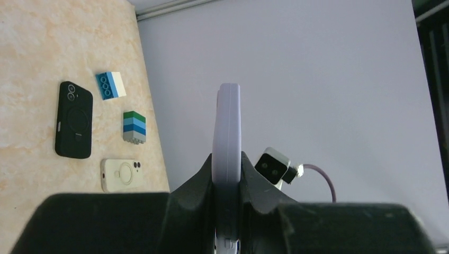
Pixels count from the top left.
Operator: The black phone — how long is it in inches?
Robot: 6.0 inches
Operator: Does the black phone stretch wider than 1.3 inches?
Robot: yes
